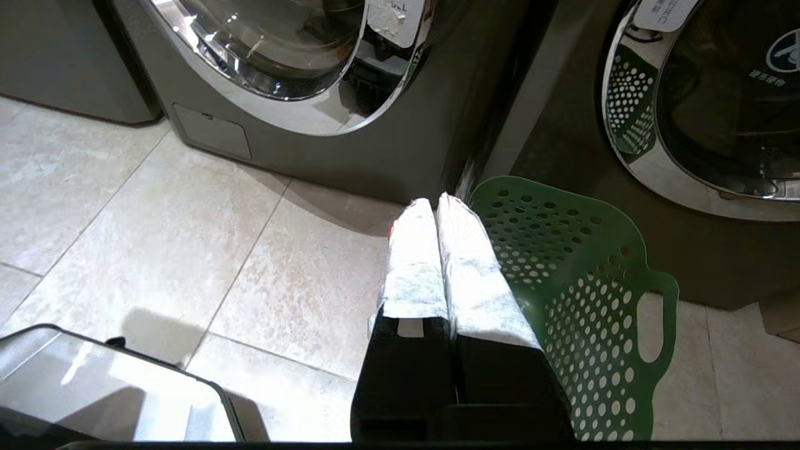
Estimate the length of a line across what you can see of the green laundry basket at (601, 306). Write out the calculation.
True size ≈ 34.0 cm
Endpoints: (546, 185), (652, 416)
Size in the image = √((652 − 546)² + (416 − 185)²) = 254 px
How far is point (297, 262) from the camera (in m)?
0.838
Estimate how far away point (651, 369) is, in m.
0.504
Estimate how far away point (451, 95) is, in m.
0.658
